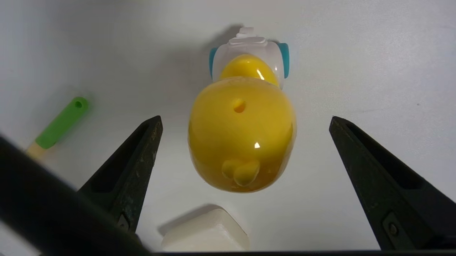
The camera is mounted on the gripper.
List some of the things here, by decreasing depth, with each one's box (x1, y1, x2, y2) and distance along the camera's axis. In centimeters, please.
1. white block: [162, 209, 250, 251]; 23.0 cm
2. green handled brush: [26, 97, 88, 159]; 21.1 cm
3. yellow duck toy: [188, 54, 296, 192]; 7.9 cm

